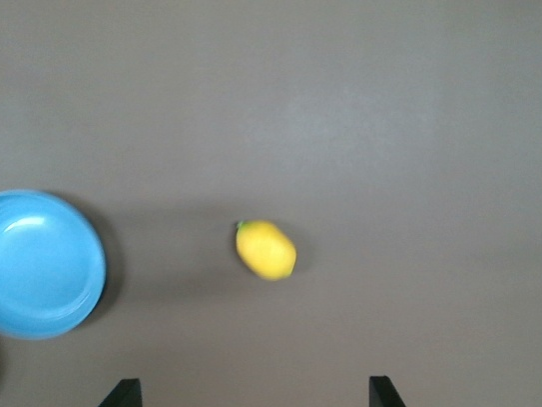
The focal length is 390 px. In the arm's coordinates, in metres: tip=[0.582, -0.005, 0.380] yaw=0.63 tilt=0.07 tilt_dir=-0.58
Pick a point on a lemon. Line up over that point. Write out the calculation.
Lemon: pixel (266, 249)
Where the gripper would land: (264, 242)
Offset right in the picture ≈ 0.002 m
Offset up in the picture ≈ -0.010 m
Picture right, in the arm's axes = (cos(yaw), sin(yaw)) = (cos(0.63), sin(0.63)) = (0.808, 0.589)
Picture up, in the arm's axes = (-sin(yaw), cos(yaw)) = (-0.589, 0.808)
Move = offset right · picture right + offset up · picture up = 0.002 · (0.808, 0.589) + (-0.010) · (-0.589, 0.808) = (0.008, -0.007) m
New position = tip + move = (0.582, -0.005) + (0.008, -0.007) = (0.590, -0.012) m
Distance to move = √(0.008² + (-0.007)²) = 0.011 m
Lined up already (within 0.02 m)? 0.011 < 0.02, so yes
